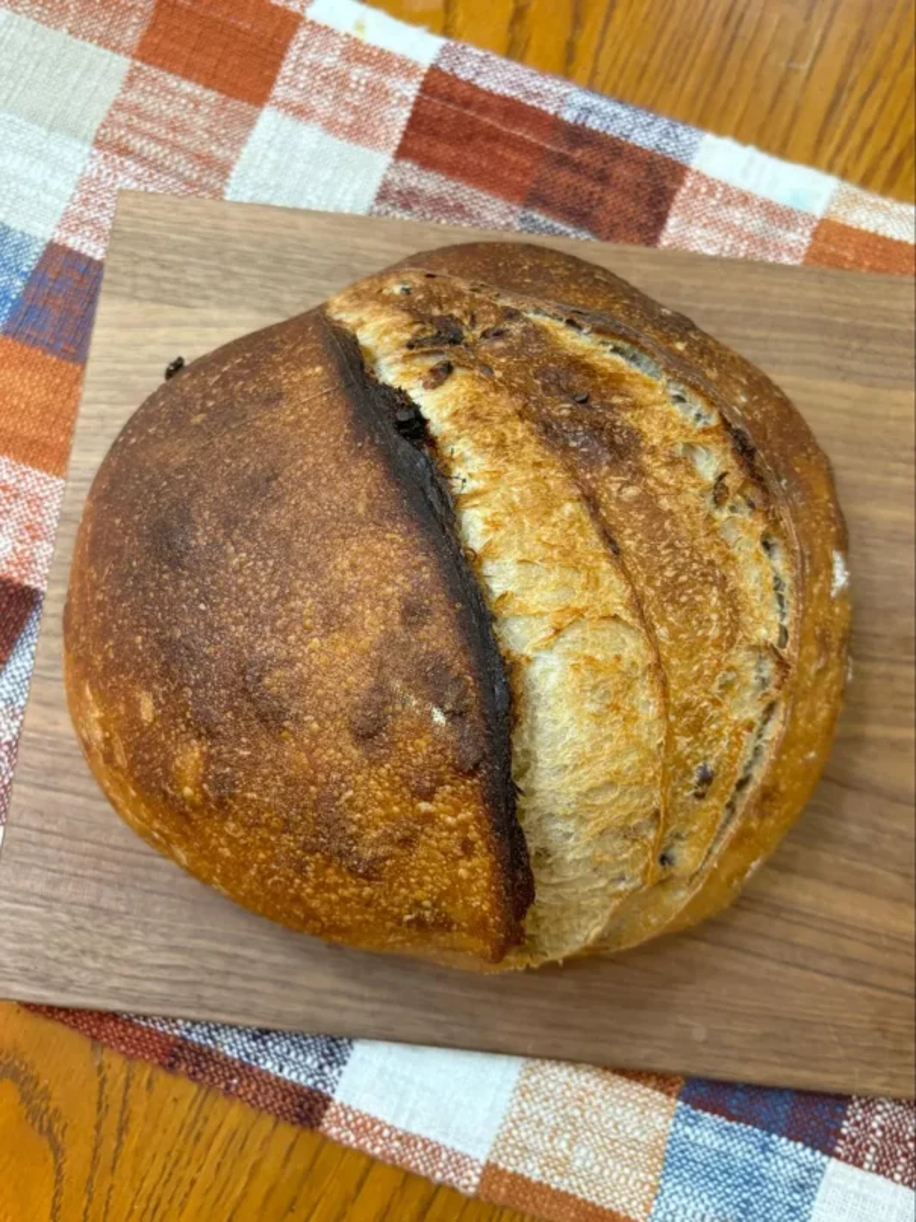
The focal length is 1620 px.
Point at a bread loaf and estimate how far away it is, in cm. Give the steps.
Location: (465, 612)
Opposite edges: (65, 636), (847, 594)
Apparent size = √((847 − 65)² + (636 − 594)²) = 783 px
Physical size ≈ 23.5 cm
Depth = focal length × physical size ÷ apparent size = 1620 × 23.5 ÷ 783 = 48.6 cm
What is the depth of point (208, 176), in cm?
64.8
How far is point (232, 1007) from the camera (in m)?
0.57
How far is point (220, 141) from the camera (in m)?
0.65
